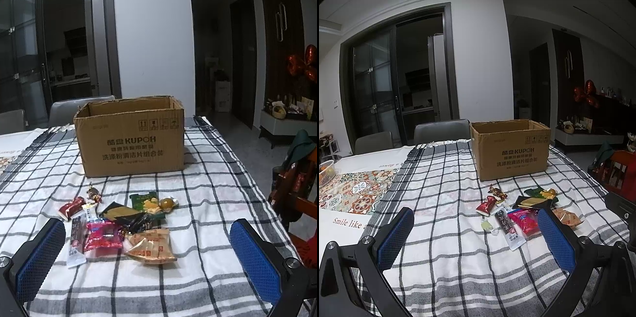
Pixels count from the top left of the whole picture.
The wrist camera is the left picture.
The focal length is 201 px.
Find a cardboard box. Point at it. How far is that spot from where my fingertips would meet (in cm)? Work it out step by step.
Where the fingertips would meet: pixel (149, 214), depth ≈ 12.9 cm
Cardboard box: pixel (131, 138), depth ≈ 42.2 cm
Forward = object depth − fingertip depth = 42.2 − 12.9 = 29.3 cm
Right of the fingertips ≈ -3.5 cm
Down from the fingertips ≈ -8.3 cm
Straight-line distance = √(forward² + right² + down²) = √(29.3² + (-3.5)² + (-8.3)²) = 30.7 cm
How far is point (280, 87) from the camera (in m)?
2.091
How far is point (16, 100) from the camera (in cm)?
168.4
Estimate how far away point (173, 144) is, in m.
0.435
